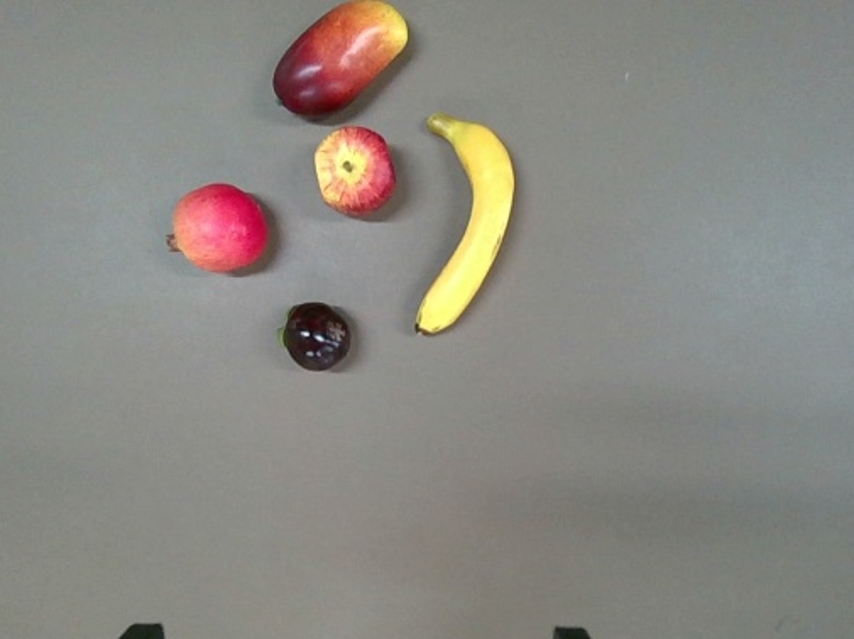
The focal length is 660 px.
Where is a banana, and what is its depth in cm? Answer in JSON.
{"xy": [482, 152], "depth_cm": 55.3}
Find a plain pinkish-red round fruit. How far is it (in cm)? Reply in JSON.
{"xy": [218, 223], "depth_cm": 54.6}
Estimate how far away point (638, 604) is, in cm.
63.8
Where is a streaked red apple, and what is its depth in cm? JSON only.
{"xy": [354, 168], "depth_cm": 53.6}
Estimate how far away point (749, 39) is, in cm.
55.2
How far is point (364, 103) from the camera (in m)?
0.59
